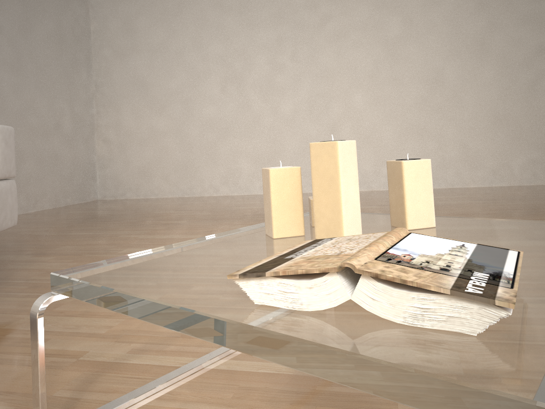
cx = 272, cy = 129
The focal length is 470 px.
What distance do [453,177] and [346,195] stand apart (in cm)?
367

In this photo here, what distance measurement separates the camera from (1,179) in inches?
67.2

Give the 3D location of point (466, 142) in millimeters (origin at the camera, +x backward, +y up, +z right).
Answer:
(-4168, -117, 1735)

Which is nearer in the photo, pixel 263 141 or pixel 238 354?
pixel 238 354

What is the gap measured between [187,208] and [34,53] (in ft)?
7.01

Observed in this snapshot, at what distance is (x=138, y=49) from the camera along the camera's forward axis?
5.06 meters

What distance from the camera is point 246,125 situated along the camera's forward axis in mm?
4711

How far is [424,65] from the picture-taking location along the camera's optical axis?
14.0 ft

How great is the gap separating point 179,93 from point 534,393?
4.78 metres

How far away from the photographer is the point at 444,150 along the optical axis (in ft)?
13.8

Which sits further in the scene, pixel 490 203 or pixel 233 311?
pixel 490 203

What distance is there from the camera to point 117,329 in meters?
1.16

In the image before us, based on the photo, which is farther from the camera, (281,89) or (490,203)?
(281,89)

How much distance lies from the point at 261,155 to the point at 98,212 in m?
1.61

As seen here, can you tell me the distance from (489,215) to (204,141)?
2.98 m

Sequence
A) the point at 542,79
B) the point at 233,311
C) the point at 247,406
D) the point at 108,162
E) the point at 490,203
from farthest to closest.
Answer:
the point at 108,162, the point at 542,79, the point at 490,203, the point at 247,406, the point at 233,311

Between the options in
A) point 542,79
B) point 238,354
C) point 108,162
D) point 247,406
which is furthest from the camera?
point 108,162

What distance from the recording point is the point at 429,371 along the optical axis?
0.35 meters

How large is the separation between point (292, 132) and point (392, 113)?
3.18ft

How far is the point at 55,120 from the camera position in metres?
4.58

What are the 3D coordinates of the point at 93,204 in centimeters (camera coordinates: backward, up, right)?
(-459, -74, -176)

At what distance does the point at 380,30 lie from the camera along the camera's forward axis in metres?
4.39

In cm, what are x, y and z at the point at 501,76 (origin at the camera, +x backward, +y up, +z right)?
(-411, 47, 202)
